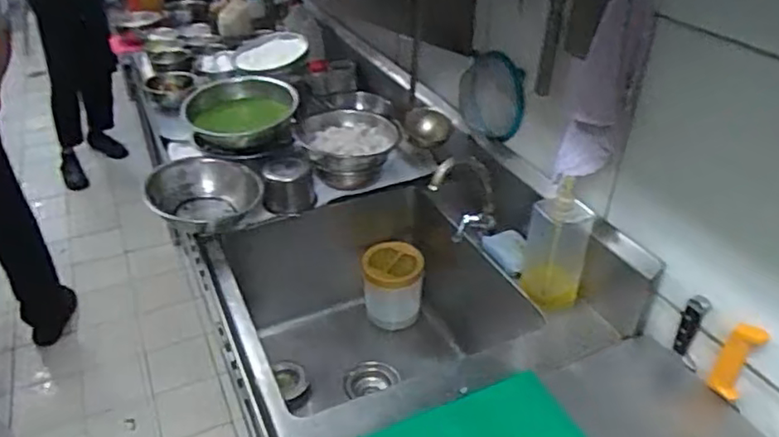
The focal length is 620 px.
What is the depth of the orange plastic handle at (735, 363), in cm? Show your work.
Opposite edges: (755, 325), (718, 395)
True size ≈ 11.9 cm
Size in the image = sqrt((755 - 718)^2 + (395 - 325)^2) = 79 px
Depth = focal length * true size / size in the image = 620 * 11.9 / 79 = 93.4 cm
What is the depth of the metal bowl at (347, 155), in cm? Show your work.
Opposite edges: (294, 135), (401, 135)
True size ≈ 27.1 cm
Size in the image = 401 - 294 = 107 px
Depth = focal length * true size / size in the image = 620 * 27.1 / 107 = 157.0 cm
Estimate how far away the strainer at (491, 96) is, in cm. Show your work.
Opposite edges: (492, 50), (492, 140)
True size ≈ 20.2 cm
Size in the image = 140 - 50 = 90 px
Depth = focal length * true size / size in the image = 620 * 20.2 / 90 = 139.2 cm
